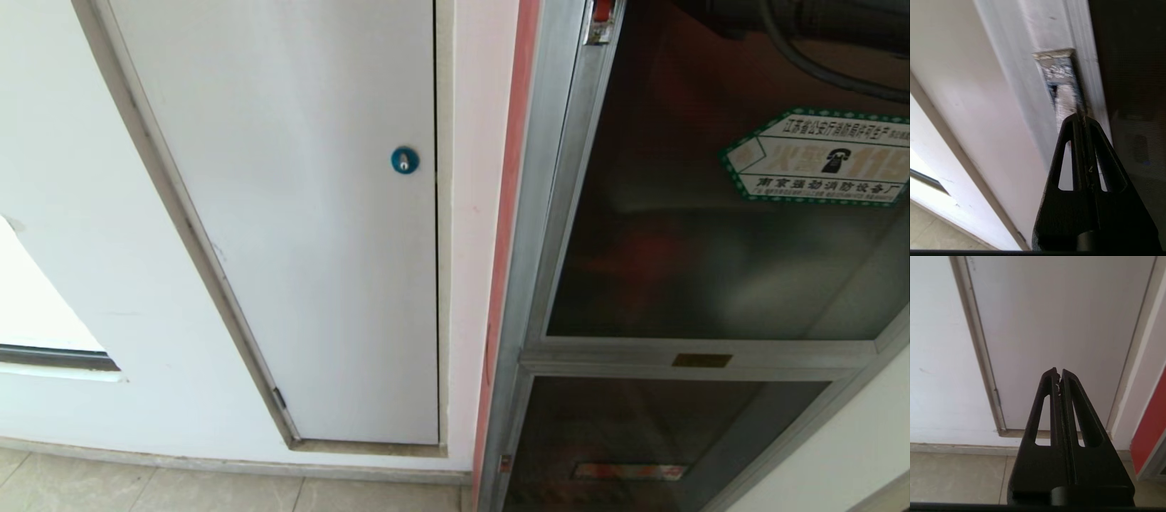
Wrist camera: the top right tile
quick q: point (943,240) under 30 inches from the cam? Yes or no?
no
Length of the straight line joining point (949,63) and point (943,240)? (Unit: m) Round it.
1.82 meters
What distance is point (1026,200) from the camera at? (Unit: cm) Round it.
90 centimeters
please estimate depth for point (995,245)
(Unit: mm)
1622 millimeters
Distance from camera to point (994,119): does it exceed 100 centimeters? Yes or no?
no
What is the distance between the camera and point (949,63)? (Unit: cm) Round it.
61 centimeters
